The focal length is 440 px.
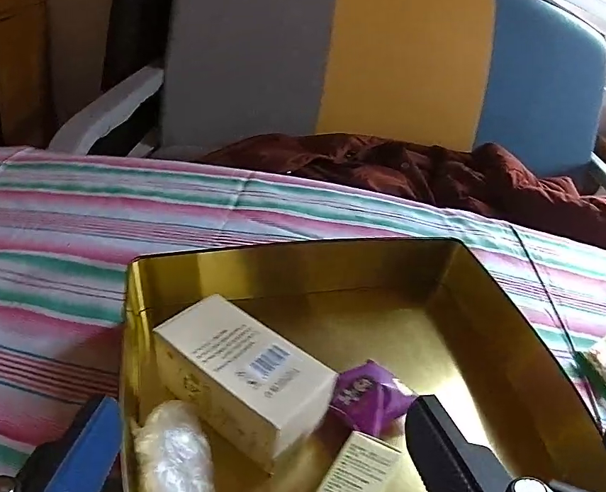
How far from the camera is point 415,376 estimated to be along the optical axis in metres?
0.30

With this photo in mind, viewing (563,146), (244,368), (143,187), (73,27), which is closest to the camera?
(244,368)

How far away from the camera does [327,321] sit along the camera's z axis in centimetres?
33.7

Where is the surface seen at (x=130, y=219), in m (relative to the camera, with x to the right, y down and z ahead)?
(-0.172, -0.028, 0.414)

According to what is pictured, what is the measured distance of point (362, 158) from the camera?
0.73m

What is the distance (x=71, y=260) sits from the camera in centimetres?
35.4

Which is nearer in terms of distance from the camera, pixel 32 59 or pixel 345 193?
pixel 345 193

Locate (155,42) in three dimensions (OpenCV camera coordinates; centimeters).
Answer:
(-35.7, -52.3, 97.1)

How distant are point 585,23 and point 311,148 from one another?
36.24 inches

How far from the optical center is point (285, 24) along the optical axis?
0.90 meters

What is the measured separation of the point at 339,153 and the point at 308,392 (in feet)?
1.79

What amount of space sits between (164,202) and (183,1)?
699 millimetres

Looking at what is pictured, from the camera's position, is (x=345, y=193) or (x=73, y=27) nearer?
(x=345, y=193)

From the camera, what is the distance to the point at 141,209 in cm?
43.2

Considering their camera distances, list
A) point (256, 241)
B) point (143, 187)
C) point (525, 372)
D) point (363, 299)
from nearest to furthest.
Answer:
1. point (525, 372)
2. point (363, 299)
3. point (256, 241)
4. point (143, 187)

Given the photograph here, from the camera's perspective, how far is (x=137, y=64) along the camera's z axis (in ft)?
3.23

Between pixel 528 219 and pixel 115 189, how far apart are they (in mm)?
669

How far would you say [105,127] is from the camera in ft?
2.26

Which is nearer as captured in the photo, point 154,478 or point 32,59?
point 154,478

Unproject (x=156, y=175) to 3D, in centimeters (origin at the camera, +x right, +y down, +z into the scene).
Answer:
(-17.1, -8.6, 49.2)

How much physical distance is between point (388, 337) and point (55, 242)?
1.033ft

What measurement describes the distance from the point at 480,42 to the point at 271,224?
79.8cm

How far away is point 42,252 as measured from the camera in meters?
0.36
